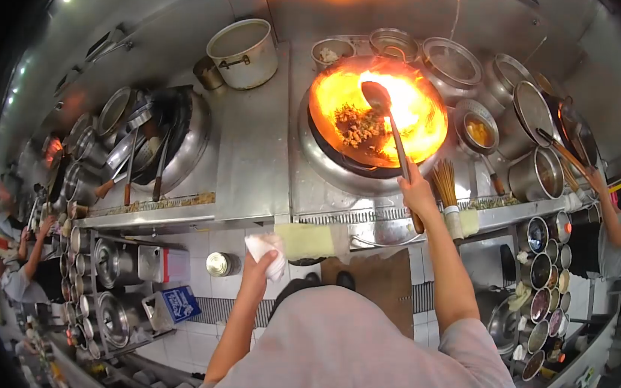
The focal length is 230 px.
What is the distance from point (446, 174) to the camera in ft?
2.33

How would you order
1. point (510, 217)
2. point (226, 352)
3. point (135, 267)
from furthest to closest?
point (135, 267), point (510, 217), point (226, 352)

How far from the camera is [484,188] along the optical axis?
0.76 meters

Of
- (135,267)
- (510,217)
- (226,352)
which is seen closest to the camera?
(226,352)

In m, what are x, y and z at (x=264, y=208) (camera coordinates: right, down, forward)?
(-0.151, 0.048, 0.753)

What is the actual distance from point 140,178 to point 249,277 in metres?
0.72

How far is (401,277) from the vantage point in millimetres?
1405

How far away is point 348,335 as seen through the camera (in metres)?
0.28

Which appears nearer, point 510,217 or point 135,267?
point 510,217

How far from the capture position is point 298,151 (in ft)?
2.83

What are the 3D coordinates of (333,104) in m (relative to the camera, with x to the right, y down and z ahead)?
(0.075, -0.303, 0.733)

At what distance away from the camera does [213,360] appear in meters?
0.35

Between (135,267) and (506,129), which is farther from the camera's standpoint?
(135,267)

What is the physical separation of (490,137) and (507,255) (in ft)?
3.95

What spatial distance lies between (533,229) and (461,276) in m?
0.69

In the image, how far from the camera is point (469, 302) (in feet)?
1.09

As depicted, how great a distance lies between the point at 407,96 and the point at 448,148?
33.4 cm

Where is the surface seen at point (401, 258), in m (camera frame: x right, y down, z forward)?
(0.617, 0.438, 1.444)

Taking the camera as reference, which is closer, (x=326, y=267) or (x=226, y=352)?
(x=226, y=352)

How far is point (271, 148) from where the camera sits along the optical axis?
2.675 feet

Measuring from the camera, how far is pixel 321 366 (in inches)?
8.51

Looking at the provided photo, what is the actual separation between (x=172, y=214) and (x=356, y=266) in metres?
1.16

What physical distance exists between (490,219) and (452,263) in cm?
51.5
